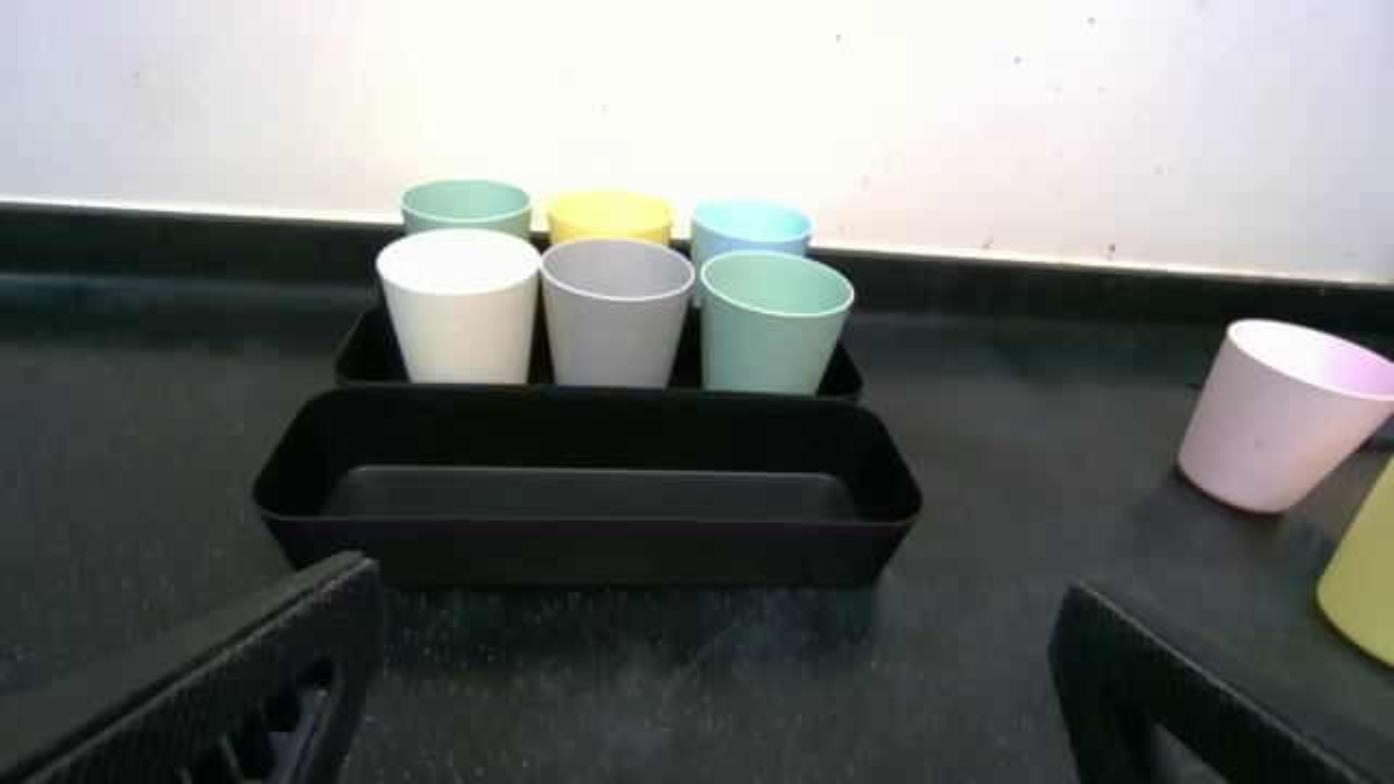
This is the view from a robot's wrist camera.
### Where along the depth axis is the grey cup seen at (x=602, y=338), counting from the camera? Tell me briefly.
Close to 326 mm.

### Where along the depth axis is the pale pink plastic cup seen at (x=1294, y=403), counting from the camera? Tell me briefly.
Close to 330 mm.

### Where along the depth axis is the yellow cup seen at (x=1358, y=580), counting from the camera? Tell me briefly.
Close to 297 mm.

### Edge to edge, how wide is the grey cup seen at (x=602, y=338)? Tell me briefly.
66 mm, roughly.

